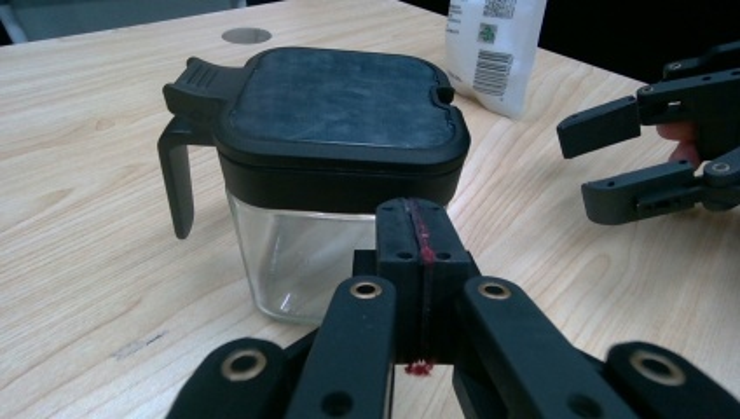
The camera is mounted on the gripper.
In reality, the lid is 8.7 cm wide.
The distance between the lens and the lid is 11.0 cm.
